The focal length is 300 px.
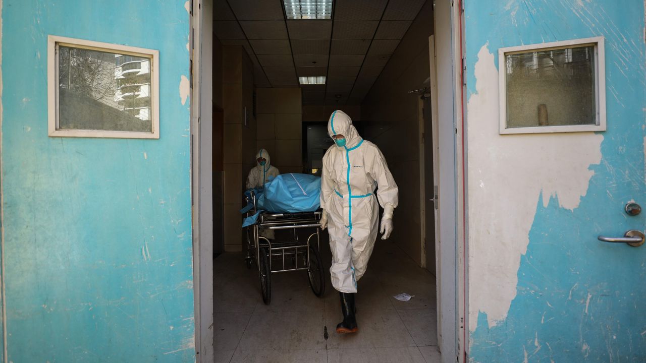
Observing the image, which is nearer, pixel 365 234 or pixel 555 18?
pixel 555 18

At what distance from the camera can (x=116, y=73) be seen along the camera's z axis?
4.63 feet

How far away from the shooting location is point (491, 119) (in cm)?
144

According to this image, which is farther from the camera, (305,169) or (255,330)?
(305,169)

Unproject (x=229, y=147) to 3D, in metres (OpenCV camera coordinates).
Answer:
(-1.40, -0.50, 4.51)

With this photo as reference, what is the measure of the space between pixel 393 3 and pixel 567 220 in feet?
9.20

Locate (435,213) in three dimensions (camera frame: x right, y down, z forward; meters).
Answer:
(0.70, 0.20, 1.87)

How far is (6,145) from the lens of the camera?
4.20 ft

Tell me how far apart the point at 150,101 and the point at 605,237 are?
2.17 metres

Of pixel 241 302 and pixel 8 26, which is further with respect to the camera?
pixel 241 302

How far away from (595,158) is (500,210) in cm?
46

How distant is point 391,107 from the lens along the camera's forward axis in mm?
4887

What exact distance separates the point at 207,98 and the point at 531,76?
66.4 inches

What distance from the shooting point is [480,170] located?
144 cm

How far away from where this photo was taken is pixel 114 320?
1393 millimetres

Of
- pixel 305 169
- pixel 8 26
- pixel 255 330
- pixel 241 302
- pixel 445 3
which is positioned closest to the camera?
pixel 8 26

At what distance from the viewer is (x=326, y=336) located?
82.4 inches

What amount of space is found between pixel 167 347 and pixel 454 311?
148 cm

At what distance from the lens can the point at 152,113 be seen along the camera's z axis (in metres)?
1.43

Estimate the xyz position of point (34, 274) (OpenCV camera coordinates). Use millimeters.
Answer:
(-1264, 405, 1315)

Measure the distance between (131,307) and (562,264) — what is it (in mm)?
2015

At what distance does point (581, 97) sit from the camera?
4.58 ft

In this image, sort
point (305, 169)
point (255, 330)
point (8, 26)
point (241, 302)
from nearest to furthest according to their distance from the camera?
point (8, 26) < point (255, 330) < point (241, 302) < point (305, 169)
